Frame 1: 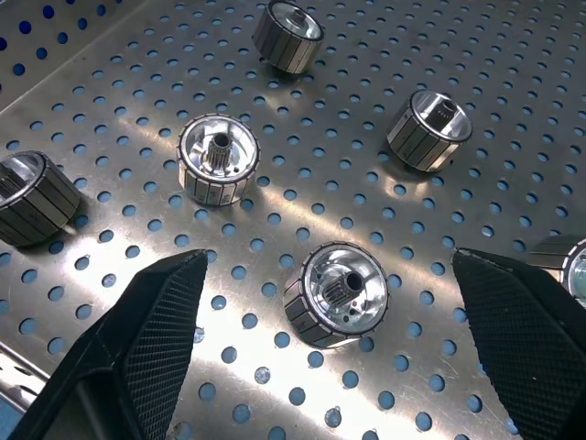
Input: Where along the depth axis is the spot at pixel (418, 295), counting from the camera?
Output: 17.6 cm.
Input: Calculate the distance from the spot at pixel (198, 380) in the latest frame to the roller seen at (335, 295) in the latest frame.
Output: 6.7 cm.
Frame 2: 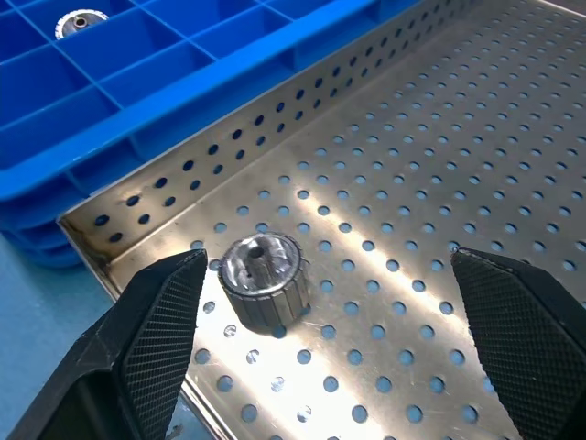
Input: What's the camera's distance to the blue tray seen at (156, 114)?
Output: 15.6 cm.
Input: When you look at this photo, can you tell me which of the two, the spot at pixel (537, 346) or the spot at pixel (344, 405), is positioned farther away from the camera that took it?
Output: The spot at pixel (344, 405).
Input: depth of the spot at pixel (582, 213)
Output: 20.9 cm.
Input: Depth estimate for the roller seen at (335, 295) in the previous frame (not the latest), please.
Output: 14.1 cm.
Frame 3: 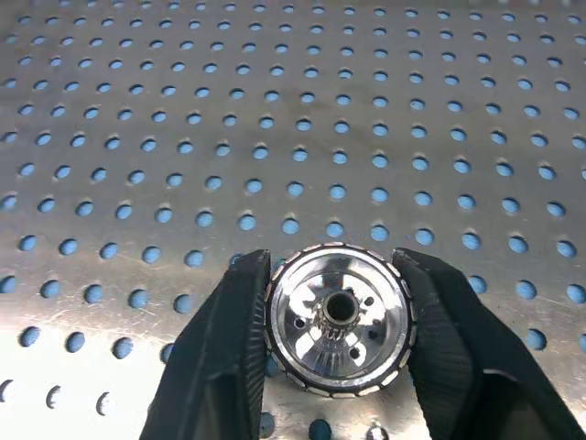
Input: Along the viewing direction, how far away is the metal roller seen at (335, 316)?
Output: 9.1 cm.
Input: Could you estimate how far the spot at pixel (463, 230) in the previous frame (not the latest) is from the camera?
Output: 20.2 cm.
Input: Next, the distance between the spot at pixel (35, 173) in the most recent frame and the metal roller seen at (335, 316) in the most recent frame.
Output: 15.4 cm.
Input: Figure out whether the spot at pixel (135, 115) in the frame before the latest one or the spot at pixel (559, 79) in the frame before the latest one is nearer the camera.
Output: The spot at pixel (135, 115) in the frame before the latest one.
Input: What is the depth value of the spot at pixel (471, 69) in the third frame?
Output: 18.9 cm.
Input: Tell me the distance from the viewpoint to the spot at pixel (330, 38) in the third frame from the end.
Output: 25.5 cm.
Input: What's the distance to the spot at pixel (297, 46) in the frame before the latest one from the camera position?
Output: 19.5 cm.
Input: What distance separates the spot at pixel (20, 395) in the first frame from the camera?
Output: 13.8 cm.
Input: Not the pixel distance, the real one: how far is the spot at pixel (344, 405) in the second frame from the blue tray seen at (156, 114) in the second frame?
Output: 15.0 cm.
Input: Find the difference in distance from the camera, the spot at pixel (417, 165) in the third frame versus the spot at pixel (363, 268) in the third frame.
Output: 6.7 cm.
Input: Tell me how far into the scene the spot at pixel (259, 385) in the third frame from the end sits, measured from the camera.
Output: 15.0 cm.
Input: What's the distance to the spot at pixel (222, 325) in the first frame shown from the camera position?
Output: 16.0 cm.
